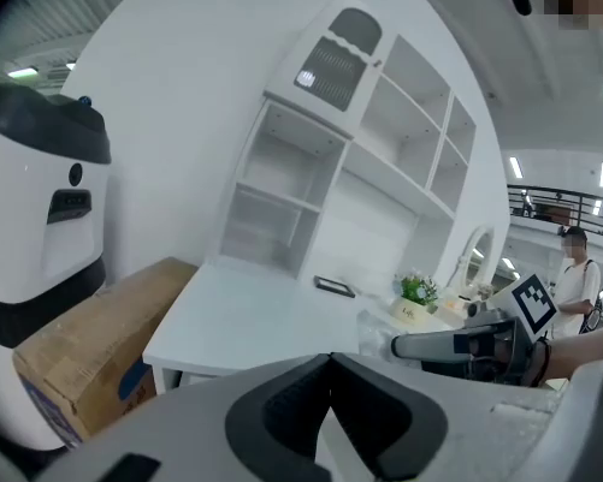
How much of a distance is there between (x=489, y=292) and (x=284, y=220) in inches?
74.08

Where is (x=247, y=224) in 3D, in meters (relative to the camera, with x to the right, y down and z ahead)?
(-0.223, -0.071, 0.752)

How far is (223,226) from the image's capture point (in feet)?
1.714

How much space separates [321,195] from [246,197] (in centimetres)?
32.0

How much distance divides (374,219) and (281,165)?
53.3 centimetres

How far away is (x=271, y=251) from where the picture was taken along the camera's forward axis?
0.793 metres

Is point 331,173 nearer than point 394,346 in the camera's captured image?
No

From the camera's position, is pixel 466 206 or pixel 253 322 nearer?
pixel 253 322

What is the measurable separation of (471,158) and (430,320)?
3.046 ft

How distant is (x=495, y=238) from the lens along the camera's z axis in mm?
1404

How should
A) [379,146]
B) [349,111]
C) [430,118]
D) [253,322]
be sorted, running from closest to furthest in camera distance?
1. [253,322]
2. [349,111]
3. [430,118]
4. [379,146]

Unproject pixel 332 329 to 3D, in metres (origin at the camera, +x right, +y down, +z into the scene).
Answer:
(0.065, 0.196, 0.365)

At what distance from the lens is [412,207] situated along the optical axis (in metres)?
0.906

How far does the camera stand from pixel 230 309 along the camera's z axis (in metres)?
0.330

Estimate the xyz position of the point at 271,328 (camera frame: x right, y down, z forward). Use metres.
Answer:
(-0.058, 0.158, 0.308)

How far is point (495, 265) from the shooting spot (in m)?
1.536

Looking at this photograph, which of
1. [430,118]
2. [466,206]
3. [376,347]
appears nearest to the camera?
[376,347]

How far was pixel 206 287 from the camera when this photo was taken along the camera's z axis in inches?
14.97

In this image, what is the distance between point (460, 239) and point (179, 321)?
176.2cm

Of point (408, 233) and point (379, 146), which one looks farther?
point (408, 233)

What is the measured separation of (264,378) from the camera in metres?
0.070

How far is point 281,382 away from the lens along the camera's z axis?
65mm

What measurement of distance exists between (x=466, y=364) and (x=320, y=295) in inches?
18.43
